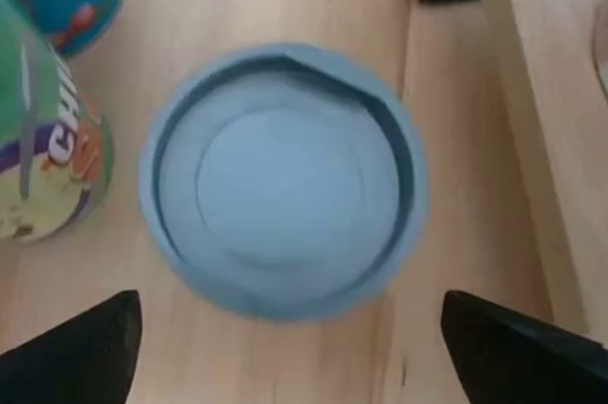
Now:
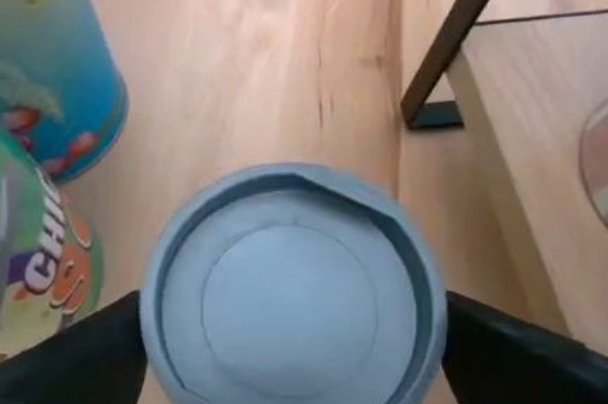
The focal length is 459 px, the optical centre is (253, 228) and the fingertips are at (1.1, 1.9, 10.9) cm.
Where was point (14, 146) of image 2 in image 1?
[26, 15]
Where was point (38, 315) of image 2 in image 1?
[60, 188]
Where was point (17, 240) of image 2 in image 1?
[40, 111]
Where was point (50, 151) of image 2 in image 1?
[52, 23]
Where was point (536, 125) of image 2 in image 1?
out of view
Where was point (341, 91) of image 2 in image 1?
out of view
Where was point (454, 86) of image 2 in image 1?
out of view
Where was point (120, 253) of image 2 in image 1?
[128, 132]
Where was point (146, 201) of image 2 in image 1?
[153, 77]
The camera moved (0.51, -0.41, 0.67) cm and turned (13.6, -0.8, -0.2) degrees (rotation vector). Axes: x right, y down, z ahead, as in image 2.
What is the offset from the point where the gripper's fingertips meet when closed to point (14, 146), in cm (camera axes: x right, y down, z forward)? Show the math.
In image 1: (26, 15)
Lens distortion: small
With the camera's turn undone = (26, 15) rotated by (-13.6, 0.8, 0.2) degrees = (51, 137)
Parallax in x = 51 - 14 = 37 px
Pixels from centre = 51 - 253 = -202 px
Depth = (focal length * move right - pixels from centre * move ahead) / parallax = (459 * 0.51 - (-202) * 0.67) / 37 = (234.09 - (-135.34)) / 37 = 369.43 / 37 = 10.0 cm
Right of the camera = (x - centre x) * depth / focal length = (14 - 253) * 10.0 / 459 = -5.2 cm
Down from the camera = (y - centre y) * depth / focal length = (146 - 228) * 10.0 / 459 = -1.8 cm
From the fingertips = (right, down, depth) - fingertips = (-5.2, -1.8, 10.0) - (1.1, 1.9, 10.9) = (-6.3, -3.7, -0.9) cm
Between the fingers? no
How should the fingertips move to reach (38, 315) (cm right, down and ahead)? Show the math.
In image 1: (60, 188)
Lens distortion: small
With the camera's turn undone = (60, 188) rotated by (-13.6, 0.8, 0.2) degrees = (66, 297)
Parallax in x = 66 - 38 = 28 px
Pixels from centre = 66 - 253 = -187 px
Depth = (focal length * move right - pixels from centre * move ahead) / parallax = (459 * 0.51 - (-187) * 0.67) / 28 = (234.09 - (-125.29)) / 28 = 359.38 / 28 = 12.8 cm
Right of the camera = (x - centre x) * depth / focal length = (38 - 253) * 12.8 / 459 = -6.0 cm
Down from the camera = (y - centre y) * depth / focal length = (315 - 228) * 12.8 / 459 = 2.4 cm
From the fingertips = (right, down, depth) - fingertips = (-6.0, 2.4, 12.8) - (1.1, 1.9, 10.9) = (-7.1, 0.5, 1.9) cm
Between the fingers? no
